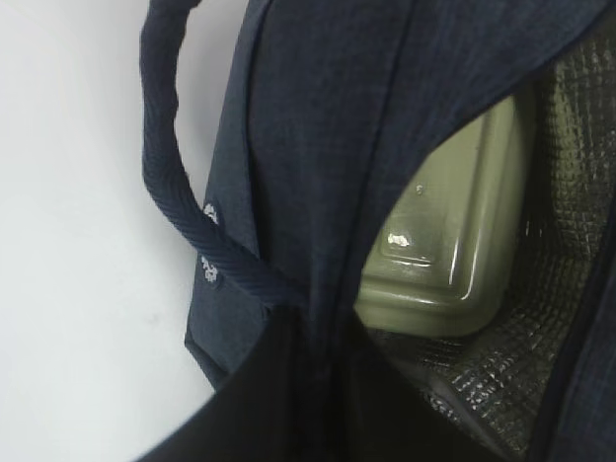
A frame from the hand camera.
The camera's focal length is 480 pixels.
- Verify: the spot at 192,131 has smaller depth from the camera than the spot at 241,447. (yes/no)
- No.
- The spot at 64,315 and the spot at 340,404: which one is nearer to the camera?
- The spot at 340,404.
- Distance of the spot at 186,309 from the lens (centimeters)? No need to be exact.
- 24 centimeters.
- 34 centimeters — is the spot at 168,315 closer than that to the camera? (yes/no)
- Yes.
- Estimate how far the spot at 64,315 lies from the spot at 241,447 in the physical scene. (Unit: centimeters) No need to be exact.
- 19 centimeters.
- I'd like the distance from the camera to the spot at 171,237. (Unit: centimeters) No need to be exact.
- 23 centimeters.
